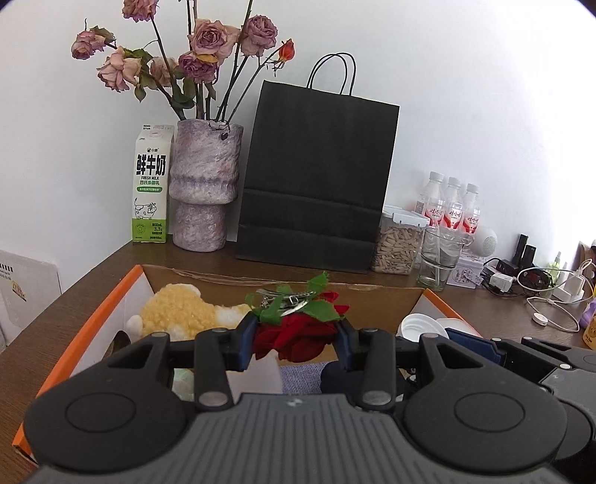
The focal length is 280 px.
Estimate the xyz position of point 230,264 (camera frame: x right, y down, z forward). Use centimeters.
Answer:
(-11.2, 2.7, 47.3)

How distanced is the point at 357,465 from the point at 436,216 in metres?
0.608

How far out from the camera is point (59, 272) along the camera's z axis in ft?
1.956

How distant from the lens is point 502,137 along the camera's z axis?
21.99 inches

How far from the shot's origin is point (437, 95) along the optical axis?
52.2cm

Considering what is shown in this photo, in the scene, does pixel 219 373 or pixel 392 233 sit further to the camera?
pixel 392 233

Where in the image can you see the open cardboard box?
(372,298)

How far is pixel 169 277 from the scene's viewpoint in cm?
26.0

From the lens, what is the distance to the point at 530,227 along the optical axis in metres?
0.650

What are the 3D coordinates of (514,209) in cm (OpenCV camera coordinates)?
(64.4, -11.8, 62.6)

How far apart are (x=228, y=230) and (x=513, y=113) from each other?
83.1 centimetres

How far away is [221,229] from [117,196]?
294 mm

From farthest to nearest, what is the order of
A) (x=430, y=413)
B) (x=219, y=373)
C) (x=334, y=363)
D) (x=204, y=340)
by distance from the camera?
(x=334, y=363) → (x=204, y=340) → (x=219, y=373) → (x=430, y=413)

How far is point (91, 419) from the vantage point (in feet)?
0.133

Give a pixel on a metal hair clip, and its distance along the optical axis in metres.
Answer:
(287, 298), 0.141 metres

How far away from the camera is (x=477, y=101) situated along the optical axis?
527 millimetres

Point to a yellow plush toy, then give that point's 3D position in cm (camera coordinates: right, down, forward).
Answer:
(179, 309), at (-7.9, 4.1, 17.5)

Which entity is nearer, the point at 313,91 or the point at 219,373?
the point at 219,373

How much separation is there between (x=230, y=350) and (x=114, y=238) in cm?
64.9

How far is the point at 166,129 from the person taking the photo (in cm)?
45.3
